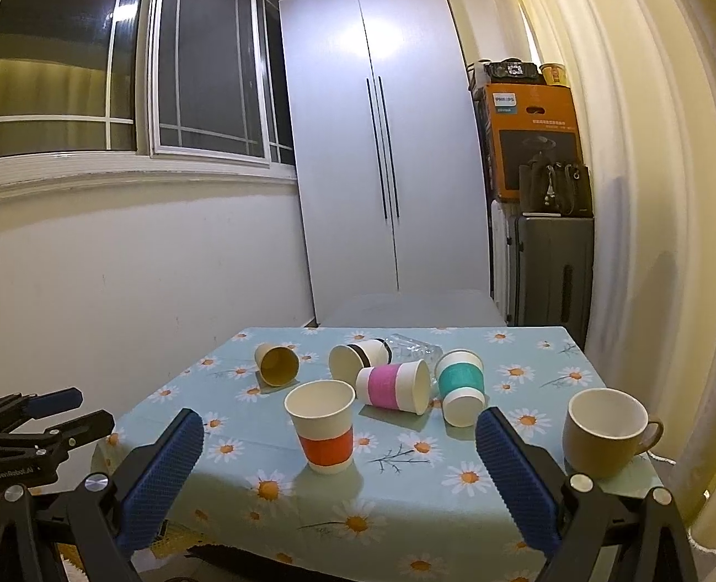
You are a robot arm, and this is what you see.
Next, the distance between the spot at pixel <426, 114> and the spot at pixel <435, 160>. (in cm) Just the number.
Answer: 25.2
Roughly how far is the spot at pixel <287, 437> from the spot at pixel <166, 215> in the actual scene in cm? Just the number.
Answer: 85.7
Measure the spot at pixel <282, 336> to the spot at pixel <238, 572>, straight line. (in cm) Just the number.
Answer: 56.2
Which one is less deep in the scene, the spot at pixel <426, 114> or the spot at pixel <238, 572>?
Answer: spot at pixel <238, 572>
